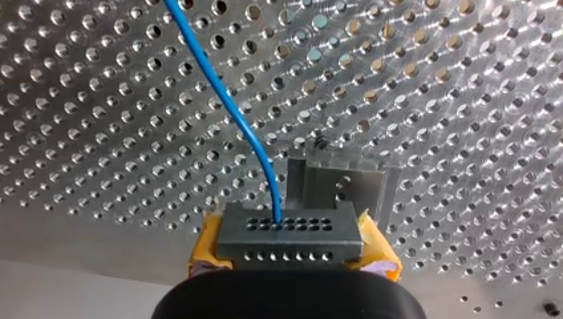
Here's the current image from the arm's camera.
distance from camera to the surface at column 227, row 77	25.9 cm
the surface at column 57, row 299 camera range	38.4 cm
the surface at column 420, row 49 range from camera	24.1 cm
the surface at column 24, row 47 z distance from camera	25.9 cm
